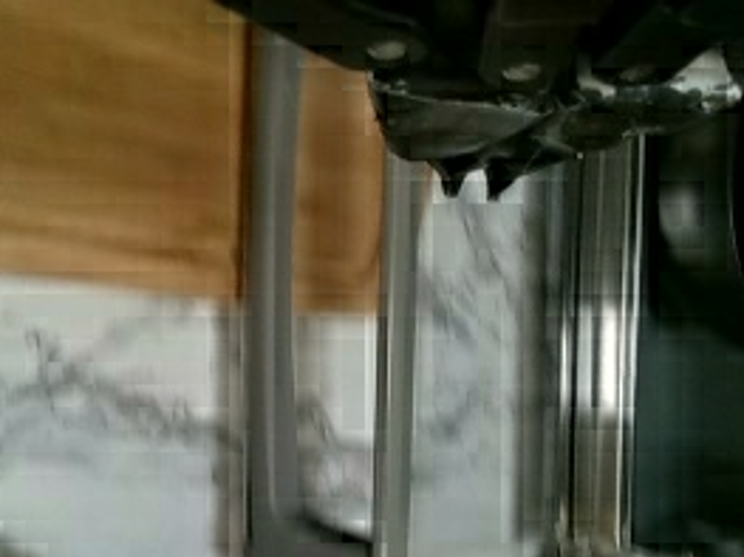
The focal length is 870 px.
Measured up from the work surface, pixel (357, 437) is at 0 cm.
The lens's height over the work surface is 30 cm.
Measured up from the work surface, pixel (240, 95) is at 2 cm.
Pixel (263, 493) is 4 cm above the work surface.
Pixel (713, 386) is 4 cm above the work surface.
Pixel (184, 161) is 2 cm above the work surface.
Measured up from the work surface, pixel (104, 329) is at 0 cm.
